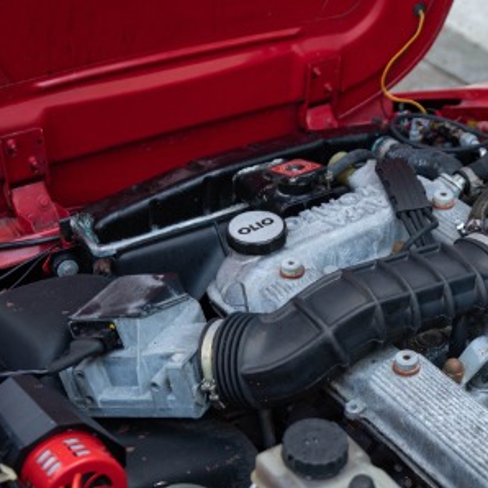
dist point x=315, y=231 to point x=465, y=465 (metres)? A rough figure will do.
About 0.4 meters
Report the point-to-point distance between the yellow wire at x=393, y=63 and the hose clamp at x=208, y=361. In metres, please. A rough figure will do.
About 0.7 meters
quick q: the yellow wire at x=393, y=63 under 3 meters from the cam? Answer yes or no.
Yes
